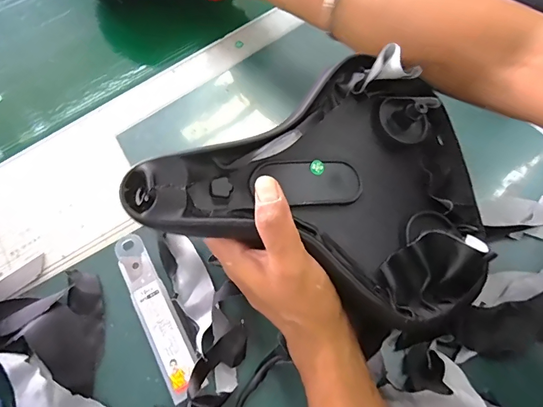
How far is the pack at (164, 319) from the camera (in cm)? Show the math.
Endpoints: (122, 238), (186, 397)
Actual span ≈ 12.7 cm
Apparent span = √((186 - 122)² + (397 - 238)²) = 171 px
Focal length ≈ 390 px
Depth = focal length × actual span / apparent span = 390 × 12.7 / 171 = 29.0 cm
